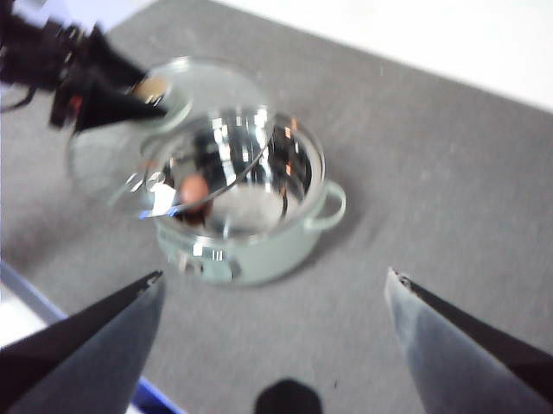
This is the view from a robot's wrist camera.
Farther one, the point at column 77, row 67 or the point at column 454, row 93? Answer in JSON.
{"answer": "point at column 454, row 93"}
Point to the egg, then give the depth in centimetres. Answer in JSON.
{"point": [194, 189], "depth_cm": 53.8}
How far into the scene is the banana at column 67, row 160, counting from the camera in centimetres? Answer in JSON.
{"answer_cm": null}
